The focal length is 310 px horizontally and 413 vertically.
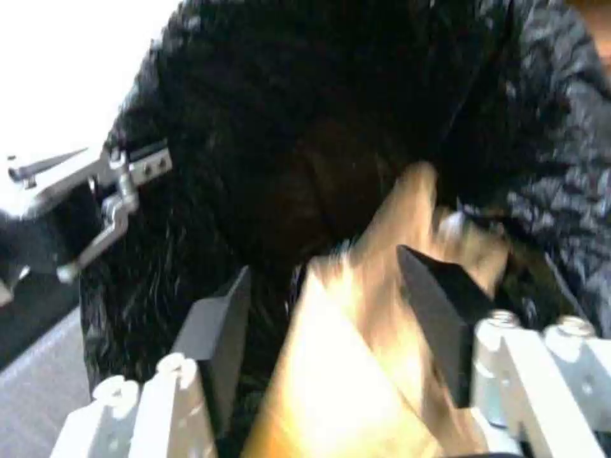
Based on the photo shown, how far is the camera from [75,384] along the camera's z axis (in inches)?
21.02

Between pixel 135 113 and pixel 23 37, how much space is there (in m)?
0.339

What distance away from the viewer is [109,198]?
0.584ft

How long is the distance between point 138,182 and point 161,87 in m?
0.048

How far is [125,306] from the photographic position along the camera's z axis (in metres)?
0.199

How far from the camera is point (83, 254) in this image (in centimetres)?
16.0

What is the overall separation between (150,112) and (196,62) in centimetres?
3.9

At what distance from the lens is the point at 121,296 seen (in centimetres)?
19.8

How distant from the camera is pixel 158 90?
0.200 metres

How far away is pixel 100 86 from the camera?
0.424 meters

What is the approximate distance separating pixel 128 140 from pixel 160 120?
22 millimetres

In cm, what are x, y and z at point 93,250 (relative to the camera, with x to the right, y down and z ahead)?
(-11.2, 1.0, 16.6)

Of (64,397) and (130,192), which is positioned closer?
(130,192)

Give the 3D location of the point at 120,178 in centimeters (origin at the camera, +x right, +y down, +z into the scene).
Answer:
(-10.6, -2.0, 18.0)

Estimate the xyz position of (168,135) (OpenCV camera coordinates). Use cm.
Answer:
(-9.3, -4.7, 21.5)

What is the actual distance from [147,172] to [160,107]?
1.30 inches

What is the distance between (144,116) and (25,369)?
49.9 cm

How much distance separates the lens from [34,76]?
15.63 inches

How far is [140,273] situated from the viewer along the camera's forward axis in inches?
8.25
